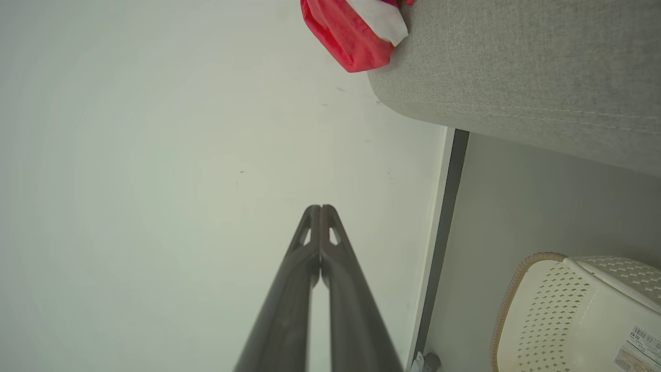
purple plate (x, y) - no purple plate visible
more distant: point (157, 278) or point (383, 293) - point (383, 293)
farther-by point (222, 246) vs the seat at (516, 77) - 55.3 cm
